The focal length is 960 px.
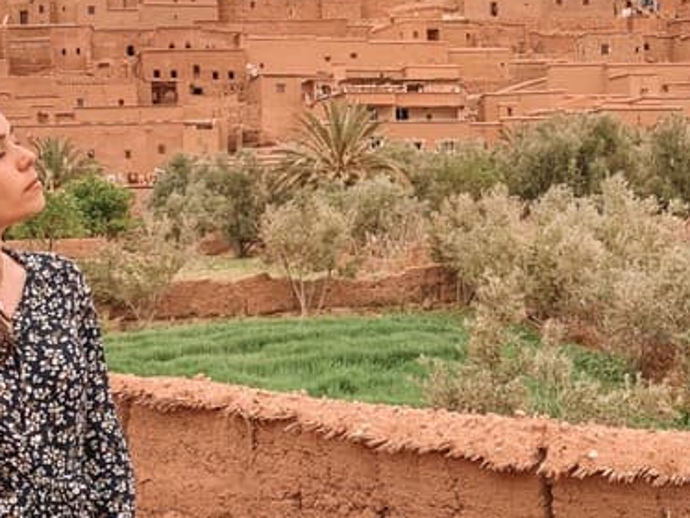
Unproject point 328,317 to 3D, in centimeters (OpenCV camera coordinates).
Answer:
(-22, 80, 1366)

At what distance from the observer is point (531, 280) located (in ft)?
36.4

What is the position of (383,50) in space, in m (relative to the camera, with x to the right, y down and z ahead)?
(1.55, -8.21, 37.08)

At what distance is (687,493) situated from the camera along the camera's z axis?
395 centimetres

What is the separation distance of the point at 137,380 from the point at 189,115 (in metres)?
27.2

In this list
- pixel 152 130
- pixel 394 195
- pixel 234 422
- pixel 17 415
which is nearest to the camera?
pixel 17 415

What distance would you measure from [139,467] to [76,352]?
12.6 feet

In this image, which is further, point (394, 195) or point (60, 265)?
point (394, 195)

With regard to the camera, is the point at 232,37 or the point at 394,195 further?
the point at 232,37

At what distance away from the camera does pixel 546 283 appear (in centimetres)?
1118

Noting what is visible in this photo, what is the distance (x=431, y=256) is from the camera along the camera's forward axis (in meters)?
14.8

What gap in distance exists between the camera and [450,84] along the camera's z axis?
34.0m

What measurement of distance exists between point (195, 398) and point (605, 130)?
1902 cm

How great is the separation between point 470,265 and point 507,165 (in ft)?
34.6

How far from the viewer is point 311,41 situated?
36.5 meters

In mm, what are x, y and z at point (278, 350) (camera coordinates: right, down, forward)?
(-722, 992, 10728)

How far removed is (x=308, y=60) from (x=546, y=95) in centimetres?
983

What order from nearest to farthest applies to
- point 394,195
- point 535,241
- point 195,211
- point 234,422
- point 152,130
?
point 234,422
point 535,241
point 394,195
point 195,211
point 152,130

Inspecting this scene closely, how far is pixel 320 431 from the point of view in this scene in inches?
197

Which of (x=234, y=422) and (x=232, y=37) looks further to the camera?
(x=232, y=37)

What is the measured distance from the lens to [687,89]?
106 feet

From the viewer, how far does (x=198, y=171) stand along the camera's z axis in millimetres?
24322

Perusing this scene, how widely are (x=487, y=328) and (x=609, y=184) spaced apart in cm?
691
